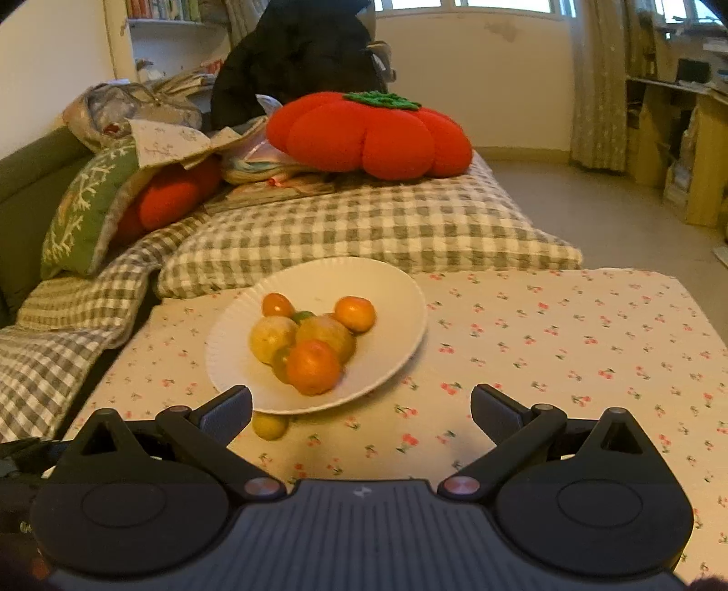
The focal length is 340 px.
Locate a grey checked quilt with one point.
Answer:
(364, 227)

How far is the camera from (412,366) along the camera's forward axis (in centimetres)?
30.1

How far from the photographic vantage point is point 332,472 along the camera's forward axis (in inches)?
9.09

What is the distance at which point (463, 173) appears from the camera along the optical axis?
532 millimetres

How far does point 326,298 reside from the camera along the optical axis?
0.37 m

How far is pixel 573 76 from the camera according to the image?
149.3 centimetres

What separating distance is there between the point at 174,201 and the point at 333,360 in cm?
53.6

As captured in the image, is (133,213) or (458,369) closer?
(458,369)

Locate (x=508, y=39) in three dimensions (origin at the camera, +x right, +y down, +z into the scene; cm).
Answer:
(94.1, -171.4, 148.3)

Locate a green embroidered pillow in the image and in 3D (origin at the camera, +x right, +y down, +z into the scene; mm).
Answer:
(87, 209), at (-479, -174, 428)

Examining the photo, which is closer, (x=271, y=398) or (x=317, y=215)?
(x=271, y=398)

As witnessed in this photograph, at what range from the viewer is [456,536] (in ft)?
0.14

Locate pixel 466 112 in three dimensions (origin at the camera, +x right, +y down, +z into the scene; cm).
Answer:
(69.6, -129.9, 188.4)

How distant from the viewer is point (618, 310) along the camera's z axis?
1.001 ft

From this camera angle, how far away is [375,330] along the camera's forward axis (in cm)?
32.0

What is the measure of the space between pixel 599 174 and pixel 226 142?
2.22m

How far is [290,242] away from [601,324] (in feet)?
1.28

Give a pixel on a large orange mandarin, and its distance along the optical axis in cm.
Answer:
(314, 366), 24.0 cm

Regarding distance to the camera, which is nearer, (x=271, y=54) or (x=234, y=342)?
(x=234, y=342)

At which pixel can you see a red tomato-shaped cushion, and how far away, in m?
(369, 134), 0.451 m

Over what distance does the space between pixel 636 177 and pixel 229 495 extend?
2.47m
